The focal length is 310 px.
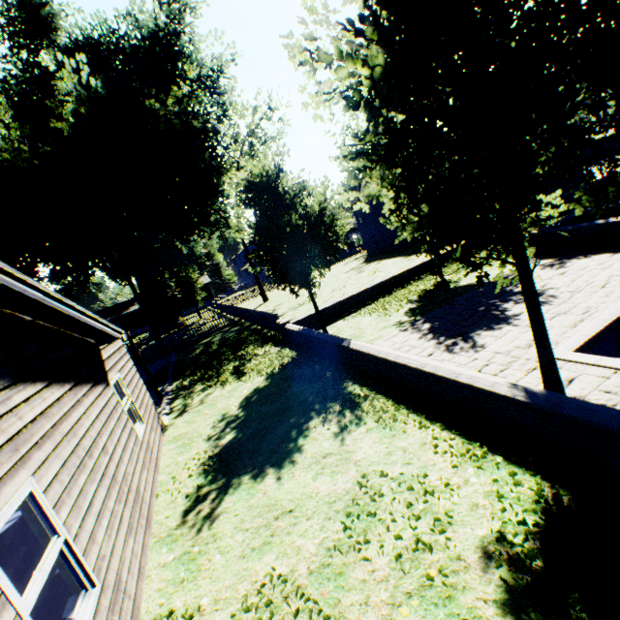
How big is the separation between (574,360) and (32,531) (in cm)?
1227

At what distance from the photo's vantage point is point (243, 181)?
11281mm

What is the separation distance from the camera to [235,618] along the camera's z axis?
12.1 feet

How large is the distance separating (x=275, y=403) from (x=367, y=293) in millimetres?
9187

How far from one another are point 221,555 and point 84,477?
7.56 ft

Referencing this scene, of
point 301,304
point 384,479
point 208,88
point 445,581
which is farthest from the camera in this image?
point 208,88

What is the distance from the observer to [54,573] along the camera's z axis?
5582 millimetres

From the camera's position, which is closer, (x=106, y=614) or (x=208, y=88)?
(x=106, y=614)

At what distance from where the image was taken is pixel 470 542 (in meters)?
3.61

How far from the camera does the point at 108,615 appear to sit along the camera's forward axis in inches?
142

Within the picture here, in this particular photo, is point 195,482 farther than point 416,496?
Yes

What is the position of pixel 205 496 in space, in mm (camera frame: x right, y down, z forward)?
(-2059, 3687, 6129)

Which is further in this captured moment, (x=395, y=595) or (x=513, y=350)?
(x=513, y=350)

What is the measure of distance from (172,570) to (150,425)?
4.65 meters

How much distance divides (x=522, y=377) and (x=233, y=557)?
235 inches

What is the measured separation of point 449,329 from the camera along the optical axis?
943 centimetres

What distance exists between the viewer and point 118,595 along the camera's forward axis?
12.9 feet

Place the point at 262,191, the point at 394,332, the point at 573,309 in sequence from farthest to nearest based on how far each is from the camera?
the point at 262,191 → the point at 394,332 → the point at 573,309

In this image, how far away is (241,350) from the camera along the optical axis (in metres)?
16.5

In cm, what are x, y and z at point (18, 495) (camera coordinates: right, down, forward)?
(-290, 185, 309)

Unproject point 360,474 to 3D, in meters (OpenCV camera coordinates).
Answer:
(0.86, 2.76, 5.21)

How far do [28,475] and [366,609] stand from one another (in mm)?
3938

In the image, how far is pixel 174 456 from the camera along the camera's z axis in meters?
8.12
